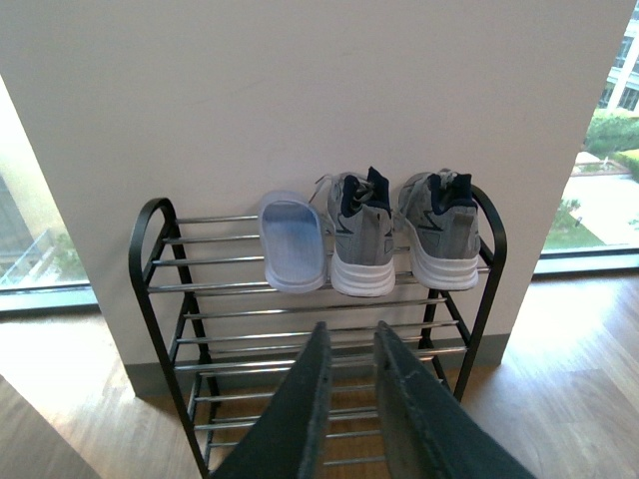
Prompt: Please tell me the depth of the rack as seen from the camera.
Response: The rack sits about 749 mm away.

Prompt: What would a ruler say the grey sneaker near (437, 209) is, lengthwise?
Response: About 159 mm.

